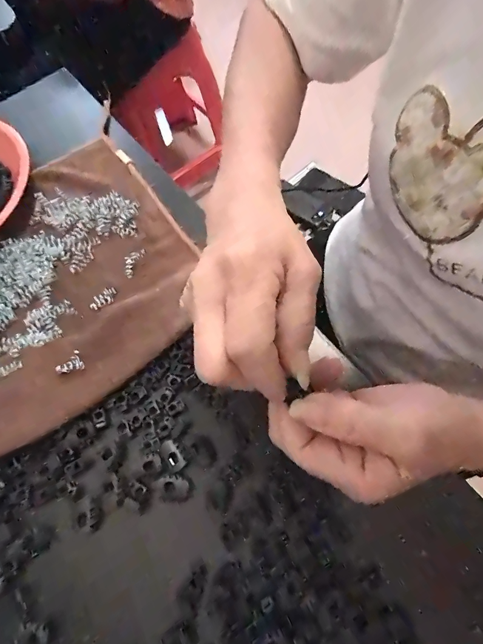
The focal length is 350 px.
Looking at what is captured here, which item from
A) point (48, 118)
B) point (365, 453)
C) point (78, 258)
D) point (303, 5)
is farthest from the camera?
point (48, 118)

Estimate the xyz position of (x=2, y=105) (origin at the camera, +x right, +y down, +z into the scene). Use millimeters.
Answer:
(-286, -258, 419)

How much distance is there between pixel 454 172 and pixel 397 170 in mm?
43

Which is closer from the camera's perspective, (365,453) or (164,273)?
(365,453)

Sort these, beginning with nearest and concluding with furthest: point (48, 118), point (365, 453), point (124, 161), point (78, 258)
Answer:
point (365, 453)
point (78, 258)
point (124, 161)
point (48, 118)

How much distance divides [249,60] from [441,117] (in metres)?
0.16

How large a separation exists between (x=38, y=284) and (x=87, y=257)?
4.6 centimetres

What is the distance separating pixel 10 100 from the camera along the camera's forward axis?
419 millimetres

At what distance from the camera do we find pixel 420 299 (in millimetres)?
300

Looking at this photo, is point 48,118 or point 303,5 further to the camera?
point 48,118

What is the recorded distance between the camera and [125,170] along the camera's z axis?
34.5 centimetres

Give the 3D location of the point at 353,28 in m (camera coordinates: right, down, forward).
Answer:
(0.082, -0.214, 0.256)

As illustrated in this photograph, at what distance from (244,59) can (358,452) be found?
12.06 inches

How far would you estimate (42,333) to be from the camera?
28.7cm

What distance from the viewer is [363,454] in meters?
0.18

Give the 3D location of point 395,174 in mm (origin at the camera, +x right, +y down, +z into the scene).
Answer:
(112, -108, 256)

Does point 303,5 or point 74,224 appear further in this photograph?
point 74,224

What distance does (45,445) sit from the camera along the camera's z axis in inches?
9.82

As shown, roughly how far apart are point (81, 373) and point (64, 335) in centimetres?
4.0

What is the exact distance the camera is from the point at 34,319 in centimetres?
29.3

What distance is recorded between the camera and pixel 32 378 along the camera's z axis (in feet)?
0.87

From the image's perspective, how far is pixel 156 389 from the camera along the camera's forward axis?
262mm

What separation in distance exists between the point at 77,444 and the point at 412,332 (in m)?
0.29
